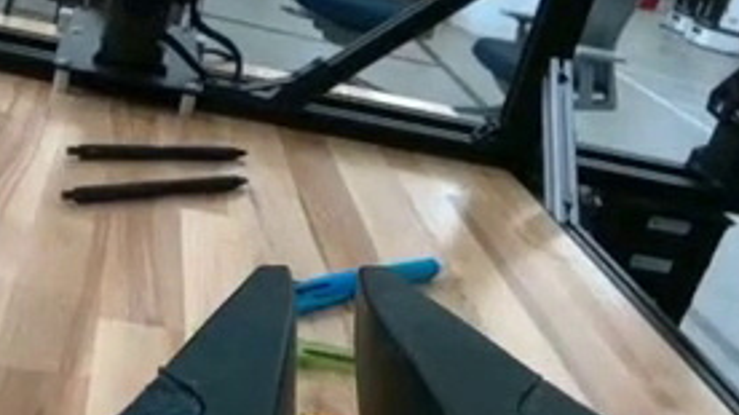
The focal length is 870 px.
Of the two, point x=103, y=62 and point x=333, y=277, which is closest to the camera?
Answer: point x=333, y=277
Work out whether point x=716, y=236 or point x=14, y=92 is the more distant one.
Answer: point x=716, y=236
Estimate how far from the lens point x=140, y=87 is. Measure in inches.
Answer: 28.0 in
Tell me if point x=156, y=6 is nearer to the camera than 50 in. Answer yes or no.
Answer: yes
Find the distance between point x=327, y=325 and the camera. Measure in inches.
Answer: 18.9 in
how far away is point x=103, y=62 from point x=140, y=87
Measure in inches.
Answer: 1.6 in
